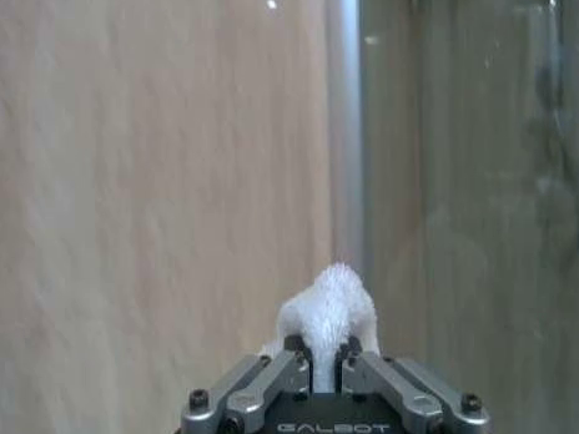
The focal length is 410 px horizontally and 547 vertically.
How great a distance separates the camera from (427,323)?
1.547 ft

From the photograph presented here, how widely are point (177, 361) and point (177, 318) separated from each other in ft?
0.06

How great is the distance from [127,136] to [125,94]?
0.049 feet

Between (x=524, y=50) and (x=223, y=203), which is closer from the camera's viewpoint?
(x=223, y=203)

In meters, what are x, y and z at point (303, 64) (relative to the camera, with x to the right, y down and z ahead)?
(0.013, -0.106, 0.374)

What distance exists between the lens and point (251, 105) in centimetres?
29.3

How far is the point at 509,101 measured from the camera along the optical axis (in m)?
0.44

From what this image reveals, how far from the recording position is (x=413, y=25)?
1.566ft

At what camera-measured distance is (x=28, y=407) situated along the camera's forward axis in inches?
5.97

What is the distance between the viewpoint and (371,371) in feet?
0.46

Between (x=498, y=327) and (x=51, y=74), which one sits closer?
(x=51, y=74)

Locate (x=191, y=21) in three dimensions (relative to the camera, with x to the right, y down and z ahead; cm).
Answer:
(-5.7, -8.5, 23.7)

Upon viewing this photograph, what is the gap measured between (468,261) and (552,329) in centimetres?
9.9

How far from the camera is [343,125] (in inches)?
18.26

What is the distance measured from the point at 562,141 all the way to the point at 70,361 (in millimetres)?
470

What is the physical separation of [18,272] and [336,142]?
0.34 metres

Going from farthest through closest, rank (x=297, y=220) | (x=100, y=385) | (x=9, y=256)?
(x=297, y=220) → (x=100, y=385) → (x=9, y=256)

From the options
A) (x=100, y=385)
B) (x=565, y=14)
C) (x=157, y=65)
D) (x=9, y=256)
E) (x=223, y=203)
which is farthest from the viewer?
(x=565, y=14)

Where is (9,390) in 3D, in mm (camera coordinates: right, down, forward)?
(-99, 46, 146)

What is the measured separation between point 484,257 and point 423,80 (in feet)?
0.55

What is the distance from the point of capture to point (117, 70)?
189 millimetres

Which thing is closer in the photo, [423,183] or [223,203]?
[223,203]

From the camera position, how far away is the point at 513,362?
1.445 ft
